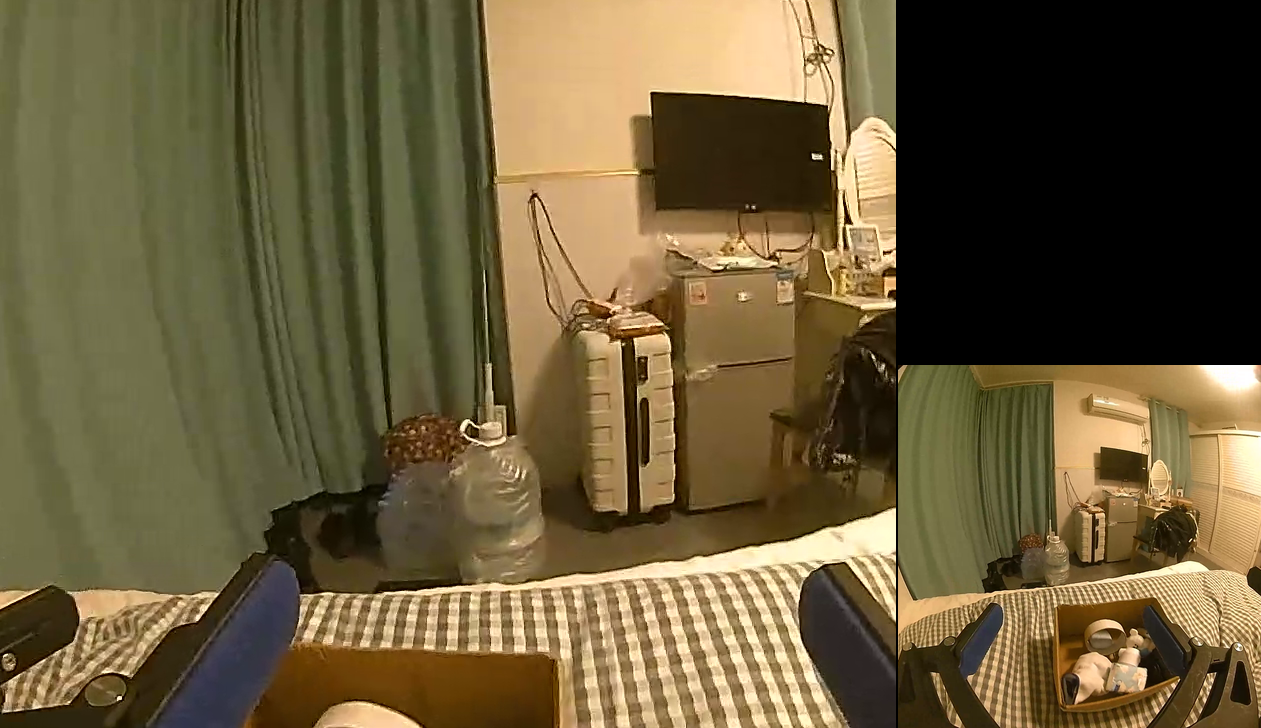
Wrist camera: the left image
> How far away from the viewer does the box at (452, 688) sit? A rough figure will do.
Approximately 0.3 m
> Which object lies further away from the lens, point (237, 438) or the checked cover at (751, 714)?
Point (237, 438)
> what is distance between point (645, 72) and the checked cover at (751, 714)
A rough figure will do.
Approximately 2.2 m
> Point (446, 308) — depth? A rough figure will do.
Approximately 2.3 m
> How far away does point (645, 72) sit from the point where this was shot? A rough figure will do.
Approximately 2.0 m
